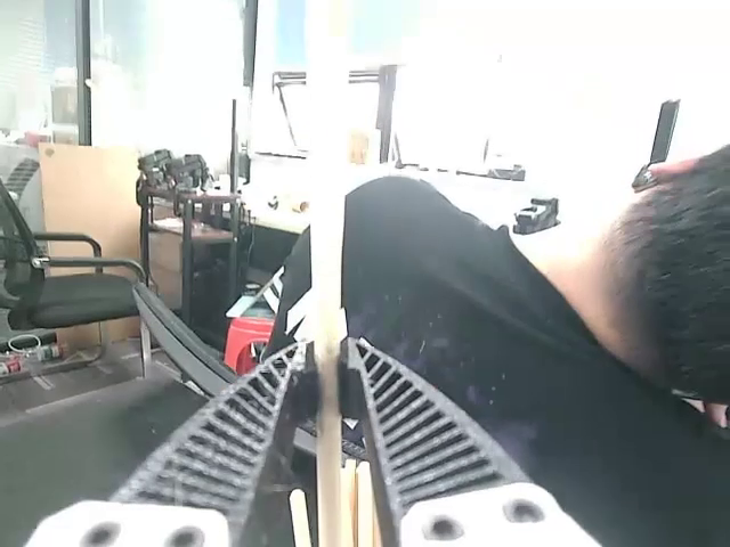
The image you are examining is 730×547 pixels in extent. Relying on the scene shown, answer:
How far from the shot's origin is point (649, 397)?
35.5cm

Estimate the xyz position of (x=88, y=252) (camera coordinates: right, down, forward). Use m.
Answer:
(-0.900, -0.045, 1.736)

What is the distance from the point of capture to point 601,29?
5.507 feet

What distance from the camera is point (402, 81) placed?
212.6 centimetres

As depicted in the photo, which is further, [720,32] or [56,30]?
[56,30]

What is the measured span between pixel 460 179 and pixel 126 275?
121.9 cm

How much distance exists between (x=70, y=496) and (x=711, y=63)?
6.097 ft

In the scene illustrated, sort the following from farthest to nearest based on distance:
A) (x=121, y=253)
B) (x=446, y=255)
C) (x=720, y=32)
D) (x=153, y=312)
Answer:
(x=121, y=253) → (x=720, y=32) → (x=153, y=312) → (x=446, y=255)

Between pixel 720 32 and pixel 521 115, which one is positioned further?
pixel 521 115

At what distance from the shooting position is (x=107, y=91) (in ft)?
6.899

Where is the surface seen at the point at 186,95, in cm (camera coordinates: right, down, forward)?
(-76.0, -75.6, 230.0)

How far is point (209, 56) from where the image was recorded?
2.335m

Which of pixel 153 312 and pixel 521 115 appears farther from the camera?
pixel 521 115

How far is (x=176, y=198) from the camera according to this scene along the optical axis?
169.6 cm

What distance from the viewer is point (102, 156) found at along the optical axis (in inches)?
69.34

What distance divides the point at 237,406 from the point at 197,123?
2.424 metres

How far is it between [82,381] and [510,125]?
1697mm

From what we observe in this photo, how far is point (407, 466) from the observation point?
0.088m

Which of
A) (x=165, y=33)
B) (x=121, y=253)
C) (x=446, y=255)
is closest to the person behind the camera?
(x=446, y=255)

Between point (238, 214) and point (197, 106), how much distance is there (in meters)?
0.897

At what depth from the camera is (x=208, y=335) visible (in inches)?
70.92

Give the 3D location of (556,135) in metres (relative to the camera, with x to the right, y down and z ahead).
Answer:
(0.694, -0.460, 1.825)

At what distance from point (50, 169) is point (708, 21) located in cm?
206.4
